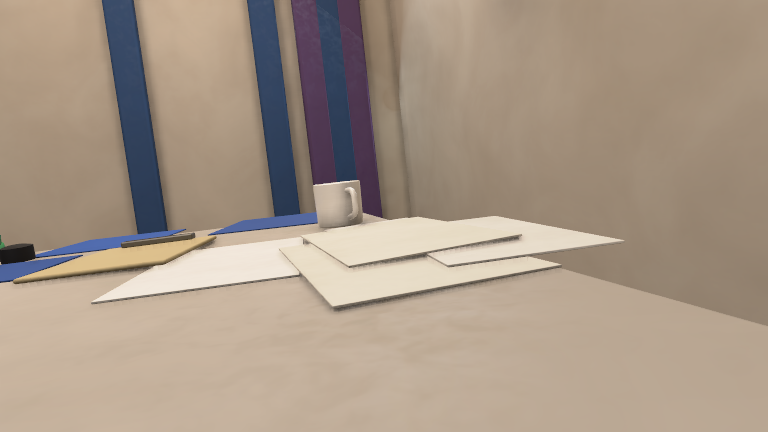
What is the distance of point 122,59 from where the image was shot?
2.168 m

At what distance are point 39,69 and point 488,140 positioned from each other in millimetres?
1904

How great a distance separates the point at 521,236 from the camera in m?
0.632

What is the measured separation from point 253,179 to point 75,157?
2.470 feet

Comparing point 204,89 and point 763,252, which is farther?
point 204,89

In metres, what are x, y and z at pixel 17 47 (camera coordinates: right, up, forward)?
(-1.535, 0.706, 2.114)

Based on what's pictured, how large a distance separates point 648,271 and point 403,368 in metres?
0.914

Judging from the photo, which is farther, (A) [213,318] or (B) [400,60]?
(B) [400,60]

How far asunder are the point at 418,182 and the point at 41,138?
165.5 centimetres

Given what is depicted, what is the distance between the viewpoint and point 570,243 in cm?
55.4

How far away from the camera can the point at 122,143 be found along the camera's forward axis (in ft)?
7.330

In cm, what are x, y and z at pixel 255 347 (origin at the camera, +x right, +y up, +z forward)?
(-8.6, -8.8, 33.8)

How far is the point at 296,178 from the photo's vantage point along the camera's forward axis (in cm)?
242.9

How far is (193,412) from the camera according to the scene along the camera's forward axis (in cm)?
24.9

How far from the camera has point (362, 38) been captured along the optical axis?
95.15 inches

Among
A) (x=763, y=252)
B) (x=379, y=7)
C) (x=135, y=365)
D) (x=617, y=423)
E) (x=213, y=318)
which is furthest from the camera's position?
(x=379, y=7)

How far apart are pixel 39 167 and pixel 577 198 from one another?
2.165m

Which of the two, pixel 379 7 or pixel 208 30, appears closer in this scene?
pixel 208 30

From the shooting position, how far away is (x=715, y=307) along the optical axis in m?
0.879

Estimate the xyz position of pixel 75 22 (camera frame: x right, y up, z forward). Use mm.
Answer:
(-1320, 828, 2160)

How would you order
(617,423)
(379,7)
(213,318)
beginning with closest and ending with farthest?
(617,423) < (213,318) < (379,7)

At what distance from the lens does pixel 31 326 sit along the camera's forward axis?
466 millimetres

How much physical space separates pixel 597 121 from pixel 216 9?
185.5cm
